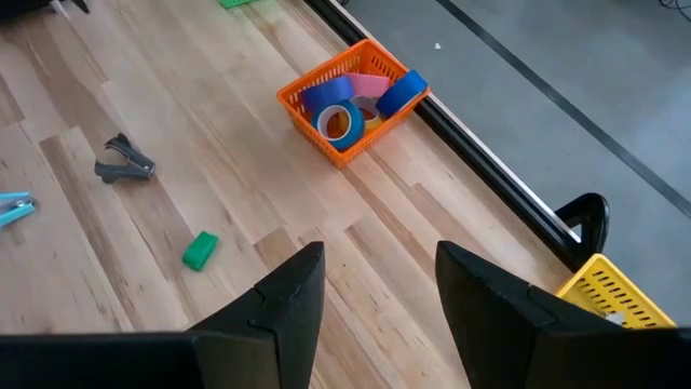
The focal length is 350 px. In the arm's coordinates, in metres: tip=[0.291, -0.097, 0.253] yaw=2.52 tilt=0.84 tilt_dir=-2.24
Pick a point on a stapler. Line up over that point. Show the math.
Stapler: pixel (17, 203)
Where the gripper would land: (347, 337)
Offset right in the image: about -0.343 m
Offset up in the image: about 0.121 m
Image right, in the arm's axes = (cos(yaw), sin(yaw)) = (cos(2.52), sin(2.52)) = (-0.813, 0.582)
Image up, in the arm's axes = (-sin(yaw), cos(yaw)) = (-0.582, -0.813)
Move = offset right * image right + offset up * image up = -0.343 * (-0.813, 0.582) + 0.121 * (-0.582, -0.813) = (0.208, -0.298) m
Target = tip + move = (0.291, -0.097) + (0.208, -0.298) = (0.499, -0.395) m
Distance to move = sqrt(0.208^2 + (-0.298)^2) = 0.363 m
Lined up before moving (within 0.02 m)? 0.363 >= 0.02, so no
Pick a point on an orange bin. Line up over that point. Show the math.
Orange bin: pixel (365, 58)
Where the gripper would land: (347, 337)
Offset right in the image: about 0.018 m
Offset up in the image: about 0.337 m
Image right, in the arm's axes = (cos(yaw), sin(yaw)) = (cos(2.52), sin(2.52)) = (-0.813, 0.582)
Image up, in the arm's axes = (-sin(yaw), cos(yaw)) = (-0.582, -0.813)
Move = offset right * image right + offset up * image up = 0.018 * (-0.813, 0.582) + 0.337 * (-0.582, -0.813) = (-0.211, -0.264) m
Target = tip + move = (0.291, -0.097) + (-0.211, -0.264) = (0.080, -0.361) m
Distance to move = sqrt((-0.211)^2 + (-0.264)^2) = 0.338 m
Lined up before moving (within 0.02 m)? 0.338 >= 0.02, so no
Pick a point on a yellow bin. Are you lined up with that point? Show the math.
Yellow bin: pixel (600, 291)
Where the gripper would land: (347, 337)
Offset right in the image: about 0.268 m
Offset up in the image: about 0.045 m
Image right, in the arm's axes = (cos(yaw), sin(yaw)) = (cos(2.52), sin(2.52)) = (-0.813, 0.582)
Image up, in the arm's axes = (-sin(yaw), cos(yaw)) = (-0.582, -0.813)
Move = offset right * image right + offset up * image up = 0.268 * (-0.813, 0.582) + 0.045 * (-0.582, -0.813) = (-0.244, 0.119) m
Target = tip + move = (0.291, -0.097) + (-0.244, 0.119) = (0.047, 0.022) m
Distance to move = sqrt((-0.244)^2 + 0.119^2) = 0.271 m
Lined up (within 0.02 m)? 0.271 >= 0.02, so no
